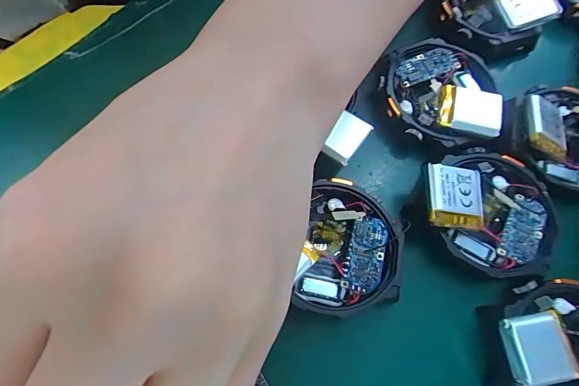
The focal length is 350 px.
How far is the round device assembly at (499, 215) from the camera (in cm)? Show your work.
Opposite edges: (427, 215), (555, 215)
Real size ≈ 4.8 cm
Apparent size = 555 - 427 = 128 px
Depth = focal length × real size / apparent size = 350 × 4.8 / 128 = 13.1 cm
